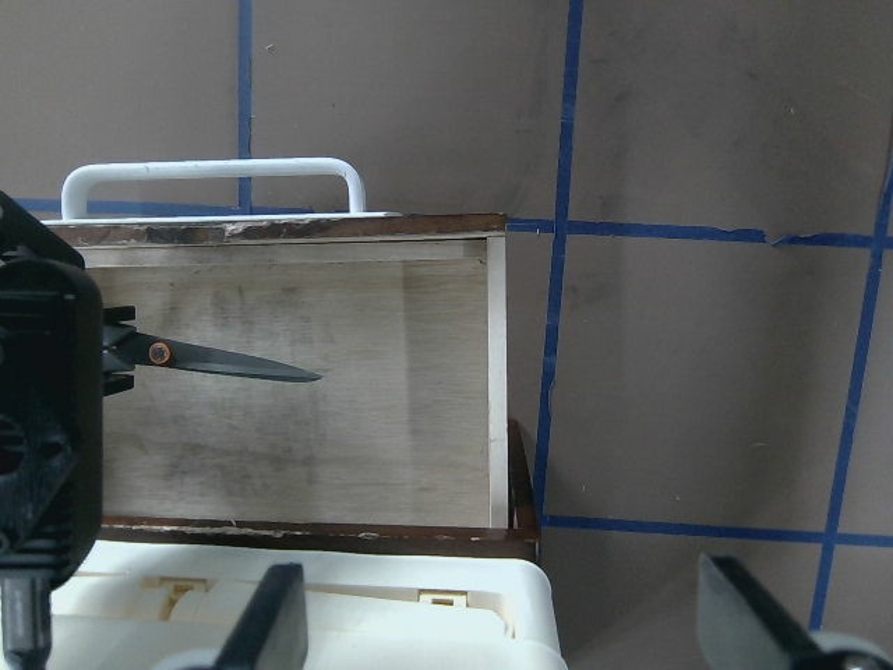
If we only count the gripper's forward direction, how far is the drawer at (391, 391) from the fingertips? 0.234 metres
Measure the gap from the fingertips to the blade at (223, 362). 0.210 metres
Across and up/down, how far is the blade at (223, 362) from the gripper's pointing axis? left by 0.126 metres, up by 0.028 metres
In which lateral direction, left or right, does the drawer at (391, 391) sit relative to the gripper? left
